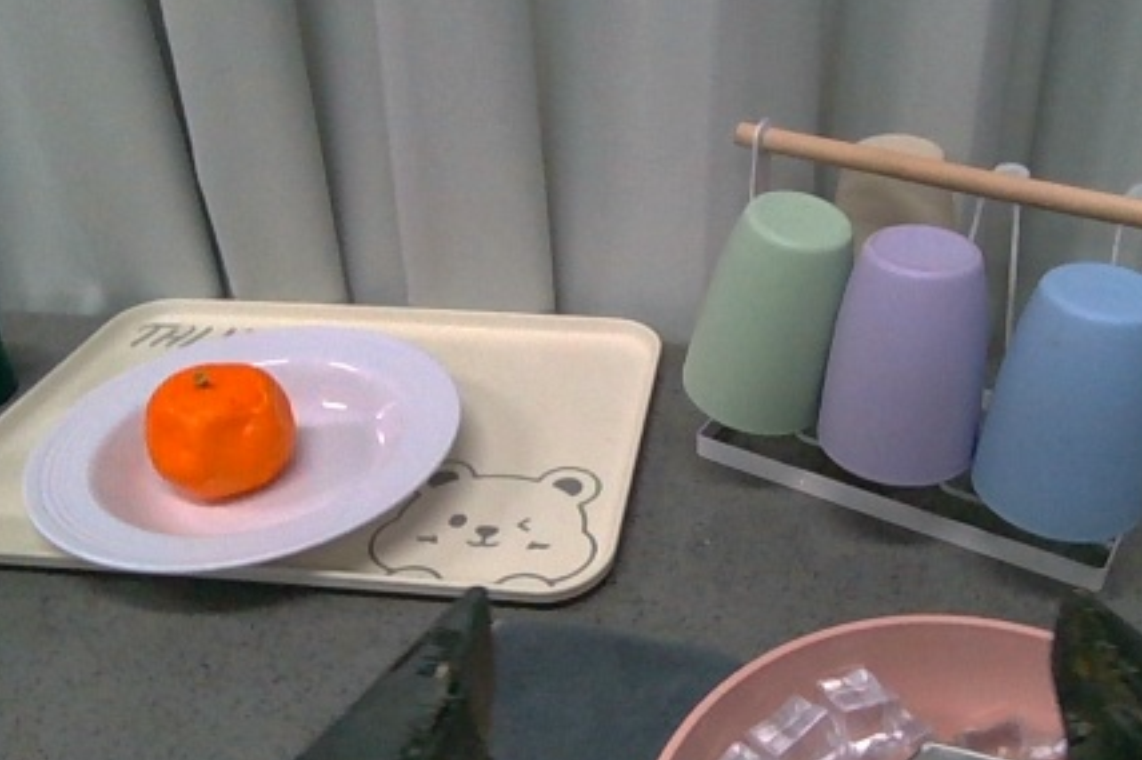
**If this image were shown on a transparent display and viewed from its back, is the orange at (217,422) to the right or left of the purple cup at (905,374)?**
right

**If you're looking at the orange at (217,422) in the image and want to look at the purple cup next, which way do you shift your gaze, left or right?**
right

